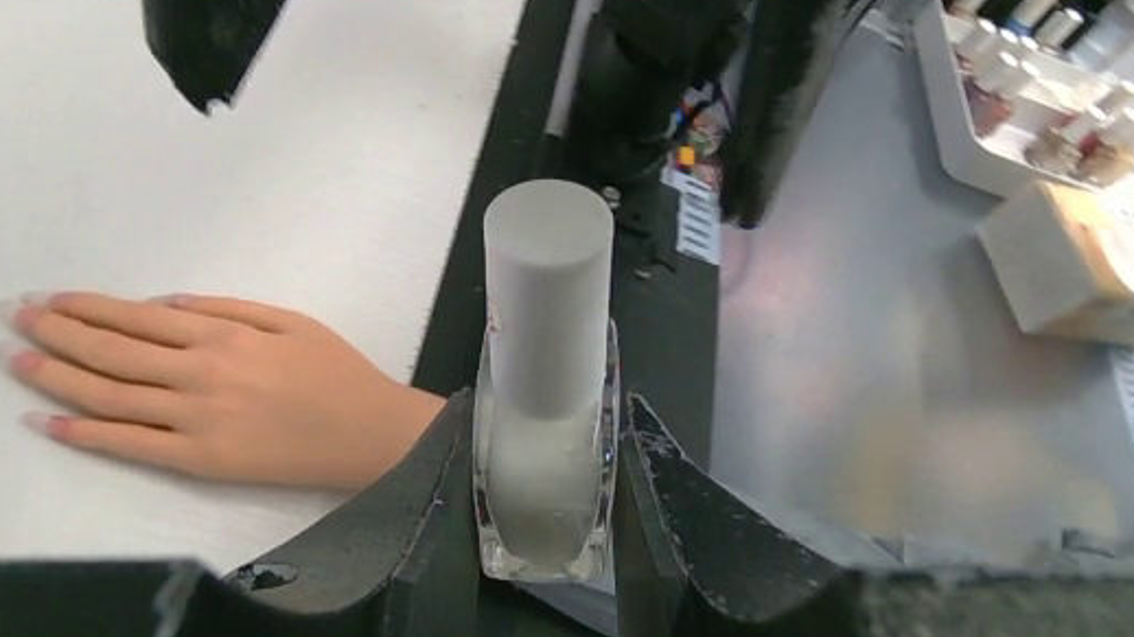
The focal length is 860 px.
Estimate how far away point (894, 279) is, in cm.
61.2
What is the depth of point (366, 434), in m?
0.370
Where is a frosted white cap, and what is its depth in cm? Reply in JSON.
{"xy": [548, 279], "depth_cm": 10.1}
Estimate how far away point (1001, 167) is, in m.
0.687
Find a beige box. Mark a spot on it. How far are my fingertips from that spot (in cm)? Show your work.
Where the fingertips would meet: at (549, 412), depth ~ 14.9 cm
Beige box: at (1104, 259), depth ~ 57.3 cm
Forward = object depth - fingertip depth = 57.3 - 14.9 = 42.4 cm
Right of the fingertips ~ 36.9 cm
Down from the fingertips ~ -5.3 cm
Straight-line distance = sqrt(forward**2 + right**2 + down**2) = sqrt(42.4**2 + 36.9**2 + (-5.3)**2) = 56.5 cm
